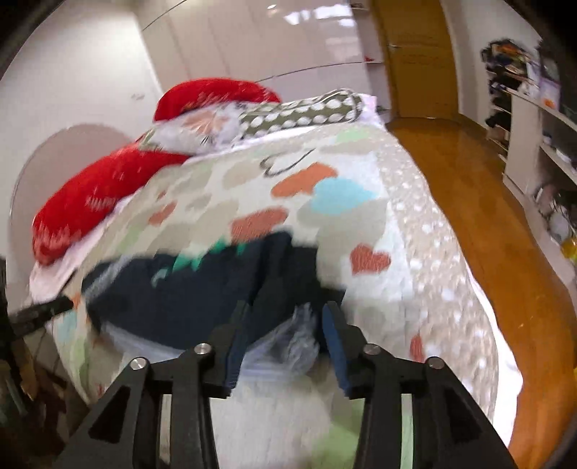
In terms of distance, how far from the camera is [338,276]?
0.222 metres

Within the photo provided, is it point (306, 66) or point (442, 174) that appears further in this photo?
point (306, 66)

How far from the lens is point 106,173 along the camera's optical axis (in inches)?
25.37

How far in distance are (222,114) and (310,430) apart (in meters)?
0.983

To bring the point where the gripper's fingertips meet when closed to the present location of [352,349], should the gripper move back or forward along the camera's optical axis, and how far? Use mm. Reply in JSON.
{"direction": "back", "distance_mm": 52}

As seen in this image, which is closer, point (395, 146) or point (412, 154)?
point (395, 146)

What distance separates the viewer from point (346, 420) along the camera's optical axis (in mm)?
122

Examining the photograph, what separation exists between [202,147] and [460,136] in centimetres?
254.8

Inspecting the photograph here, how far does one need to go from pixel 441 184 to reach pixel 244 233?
1460 millimetres

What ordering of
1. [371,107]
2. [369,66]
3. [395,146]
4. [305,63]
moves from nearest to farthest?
[395,146], [371,107], [305,63], [369,66]

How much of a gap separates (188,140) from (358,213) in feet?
2.367

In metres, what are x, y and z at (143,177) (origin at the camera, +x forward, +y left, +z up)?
(0.728, 0.569, 0.287)

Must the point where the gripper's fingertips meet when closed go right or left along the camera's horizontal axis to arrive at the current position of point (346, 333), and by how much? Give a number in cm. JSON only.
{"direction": "right", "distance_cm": 2.5}

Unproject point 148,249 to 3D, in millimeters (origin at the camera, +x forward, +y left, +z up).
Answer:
(381, 271, -1)

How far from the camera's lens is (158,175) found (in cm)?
71.2

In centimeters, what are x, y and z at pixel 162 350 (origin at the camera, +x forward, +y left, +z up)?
(19.2, 13.1, -10.9)

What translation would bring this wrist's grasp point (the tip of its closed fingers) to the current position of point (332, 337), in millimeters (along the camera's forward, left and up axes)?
(-37, -20, -3)

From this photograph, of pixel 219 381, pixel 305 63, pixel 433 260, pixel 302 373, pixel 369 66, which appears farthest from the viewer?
pixel 369 66

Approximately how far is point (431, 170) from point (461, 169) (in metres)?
0.305

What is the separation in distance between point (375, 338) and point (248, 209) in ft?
0.918

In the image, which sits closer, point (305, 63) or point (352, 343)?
point (352, 343)

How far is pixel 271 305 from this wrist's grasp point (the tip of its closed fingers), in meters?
0.043

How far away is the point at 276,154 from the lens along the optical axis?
498mm

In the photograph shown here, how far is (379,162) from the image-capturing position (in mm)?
346

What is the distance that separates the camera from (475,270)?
73.1 centimetres

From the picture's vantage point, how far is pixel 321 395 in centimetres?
14.4

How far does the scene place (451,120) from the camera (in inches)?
74.91
